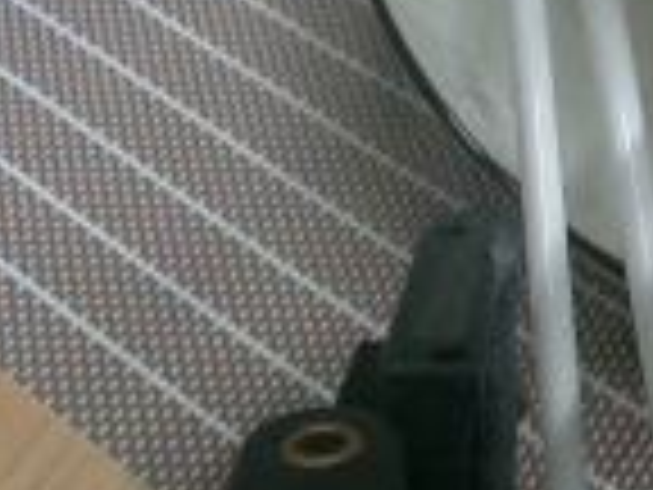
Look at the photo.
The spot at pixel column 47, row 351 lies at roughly 15.8 centimeters from the camera.
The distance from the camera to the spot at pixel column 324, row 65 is 18.0 centimeters.
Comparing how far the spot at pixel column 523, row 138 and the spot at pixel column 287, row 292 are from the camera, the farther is the spot at pixel column 287, row 292.
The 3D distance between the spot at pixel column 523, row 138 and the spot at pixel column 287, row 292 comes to 5.2 centimeters.
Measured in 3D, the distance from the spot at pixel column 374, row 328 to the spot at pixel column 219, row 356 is 2.3 centimeters.
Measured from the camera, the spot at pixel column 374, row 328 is 15.3 centimeters away.
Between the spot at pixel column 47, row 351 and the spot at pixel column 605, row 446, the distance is 8.4 centimeters.
